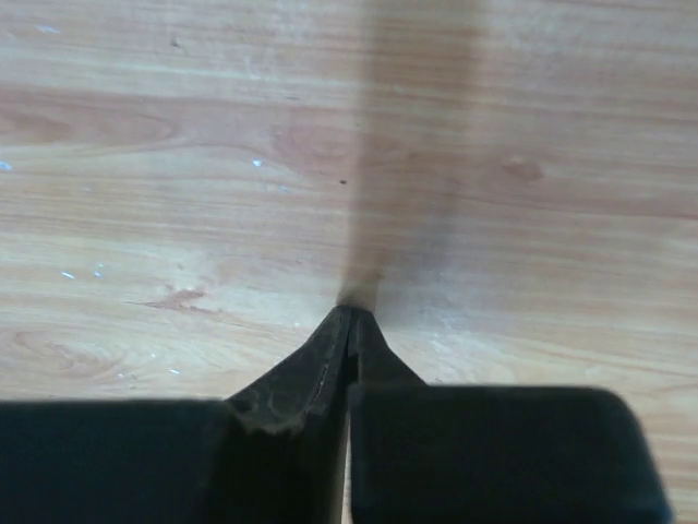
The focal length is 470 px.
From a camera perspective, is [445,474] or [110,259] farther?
[110,259]

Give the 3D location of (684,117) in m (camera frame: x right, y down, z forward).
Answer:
(0.070, -0.030, 0.094)

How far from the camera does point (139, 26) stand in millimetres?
96

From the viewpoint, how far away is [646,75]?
0.293ft

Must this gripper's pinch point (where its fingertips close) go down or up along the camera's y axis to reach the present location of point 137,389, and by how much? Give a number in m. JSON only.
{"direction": "down", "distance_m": 0.035}

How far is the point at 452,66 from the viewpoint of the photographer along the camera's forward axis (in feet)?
0.306

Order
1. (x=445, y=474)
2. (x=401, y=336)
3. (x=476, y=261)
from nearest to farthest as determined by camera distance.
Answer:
(x=445, y=474)
(x=476, y=261)
(x=401, y=336)

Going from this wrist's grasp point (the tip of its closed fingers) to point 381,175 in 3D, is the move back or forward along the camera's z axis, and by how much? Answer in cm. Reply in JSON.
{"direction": "back", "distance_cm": 3.7}

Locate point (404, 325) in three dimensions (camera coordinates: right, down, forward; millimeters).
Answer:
(18, 20, 149)

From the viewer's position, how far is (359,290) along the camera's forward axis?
141 mm

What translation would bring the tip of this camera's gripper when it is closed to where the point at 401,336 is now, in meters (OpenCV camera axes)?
(0.017, 0.007, 0.003)

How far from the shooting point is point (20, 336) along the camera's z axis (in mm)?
181

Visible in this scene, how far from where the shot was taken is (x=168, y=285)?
15.0 centimetres

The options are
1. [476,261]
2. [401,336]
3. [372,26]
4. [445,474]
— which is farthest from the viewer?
[401,336]

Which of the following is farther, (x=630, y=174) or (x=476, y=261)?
(x=476, y=261)

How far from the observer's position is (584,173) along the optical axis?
10.5cm

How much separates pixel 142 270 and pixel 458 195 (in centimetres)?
9.8

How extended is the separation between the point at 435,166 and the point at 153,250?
86 mm

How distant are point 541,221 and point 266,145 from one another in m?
0.070

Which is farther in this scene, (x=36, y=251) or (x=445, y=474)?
(x=36, y=251)

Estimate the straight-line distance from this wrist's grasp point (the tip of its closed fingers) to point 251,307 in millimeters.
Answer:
32

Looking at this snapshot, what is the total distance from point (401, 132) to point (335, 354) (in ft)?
0.168

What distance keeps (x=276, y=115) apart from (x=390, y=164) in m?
0.028

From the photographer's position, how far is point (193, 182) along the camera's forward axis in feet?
0.399

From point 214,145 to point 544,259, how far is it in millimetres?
90

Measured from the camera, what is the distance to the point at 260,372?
6.99 inches

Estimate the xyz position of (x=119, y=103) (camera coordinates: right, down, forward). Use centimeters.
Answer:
(-5.3, -3.6, 10.9)
